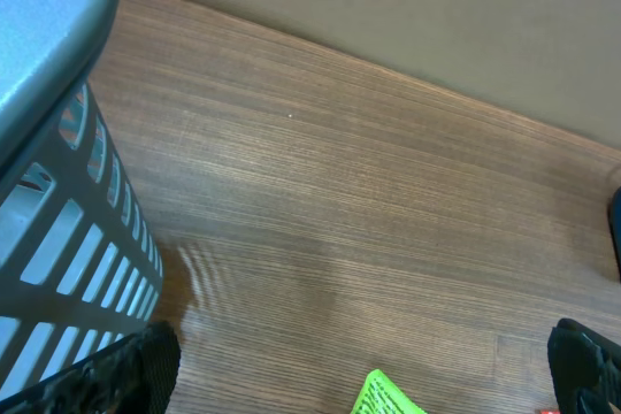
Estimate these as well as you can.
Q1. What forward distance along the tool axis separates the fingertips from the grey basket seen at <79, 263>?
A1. 5.6 cm

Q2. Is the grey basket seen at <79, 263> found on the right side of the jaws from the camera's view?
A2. no

